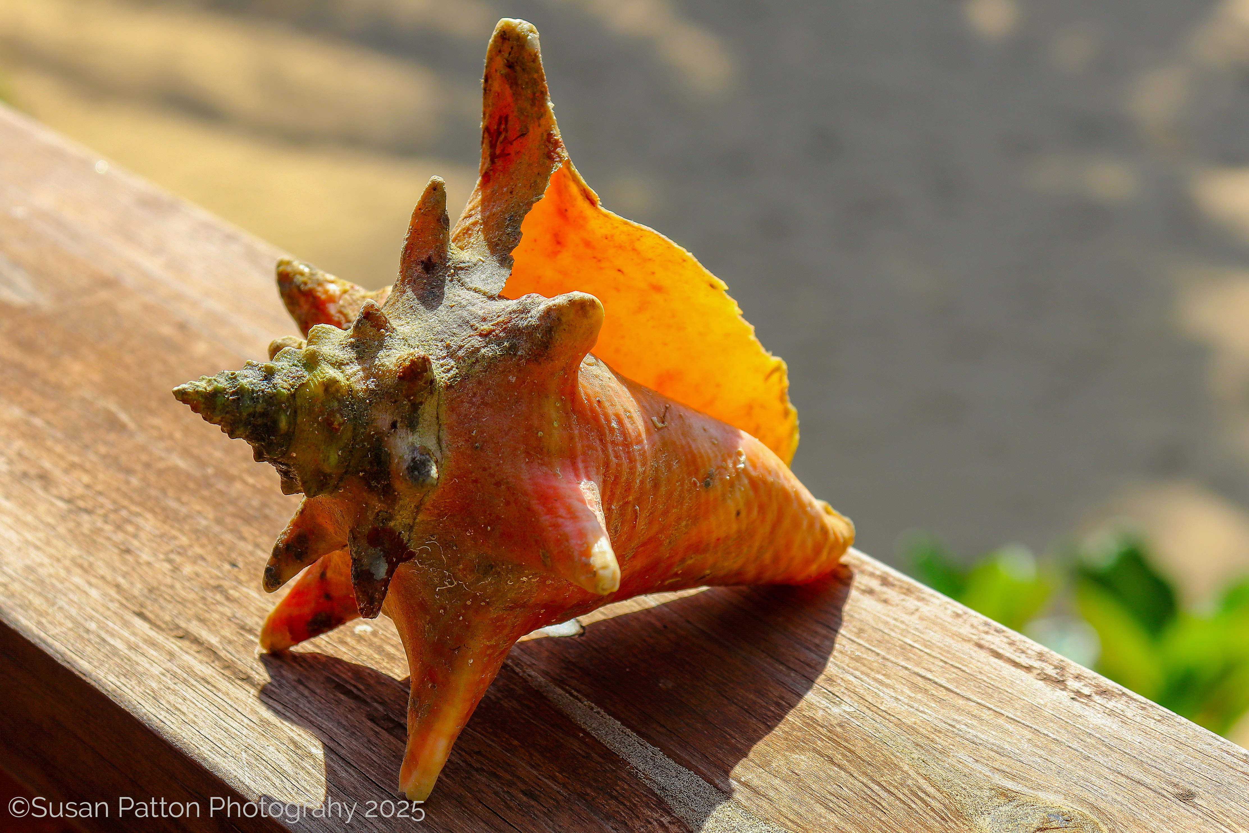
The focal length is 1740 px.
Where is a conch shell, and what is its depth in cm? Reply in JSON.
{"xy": [517, 426], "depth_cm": 47.1}
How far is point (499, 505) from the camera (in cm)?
46.8
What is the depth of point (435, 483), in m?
0.460
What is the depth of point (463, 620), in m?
0.482
